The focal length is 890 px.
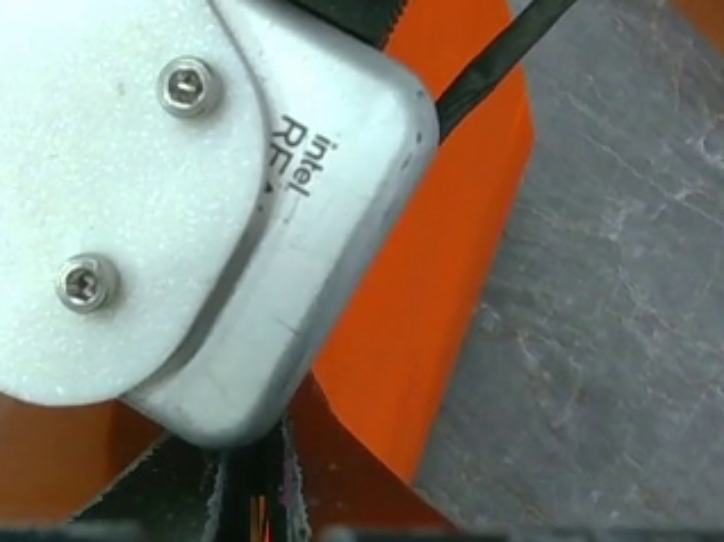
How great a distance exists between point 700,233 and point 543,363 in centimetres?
11.1

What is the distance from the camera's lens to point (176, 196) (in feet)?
0.256

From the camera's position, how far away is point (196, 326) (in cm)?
8.2

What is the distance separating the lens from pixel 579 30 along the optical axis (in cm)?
48.6

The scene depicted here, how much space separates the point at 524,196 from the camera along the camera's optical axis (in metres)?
0.456

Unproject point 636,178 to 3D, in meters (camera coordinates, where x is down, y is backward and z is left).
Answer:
(-0.048, -0.471, -0.140)

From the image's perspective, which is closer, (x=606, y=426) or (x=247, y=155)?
(x=247, y=155)

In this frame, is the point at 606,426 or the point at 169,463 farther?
the point at 606,426

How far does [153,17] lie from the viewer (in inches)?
3.01

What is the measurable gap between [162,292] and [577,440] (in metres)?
0.381

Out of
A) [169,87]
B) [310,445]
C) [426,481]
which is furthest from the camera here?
[426,481]

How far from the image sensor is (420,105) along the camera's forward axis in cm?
7.7

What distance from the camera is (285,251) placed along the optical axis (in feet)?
0.260

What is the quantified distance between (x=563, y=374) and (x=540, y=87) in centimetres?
14.9

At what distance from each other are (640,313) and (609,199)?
0.059 m

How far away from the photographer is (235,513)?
8.0 cm

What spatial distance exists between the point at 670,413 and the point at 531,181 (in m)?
0.130

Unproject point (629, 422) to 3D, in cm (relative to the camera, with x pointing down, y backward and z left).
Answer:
(7.2, -44.0, -12.6)

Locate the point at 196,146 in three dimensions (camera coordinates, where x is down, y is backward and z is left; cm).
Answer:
(-1.1, -7.7, 1.5)

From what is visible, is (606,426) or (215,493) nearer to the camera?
(215,493)

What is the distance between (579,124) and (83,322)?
0.423 metres

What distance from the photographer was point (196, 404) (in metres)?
0.084

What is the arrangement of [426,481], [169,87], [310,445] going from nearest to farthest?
[169,87], [310,445], [426,481]
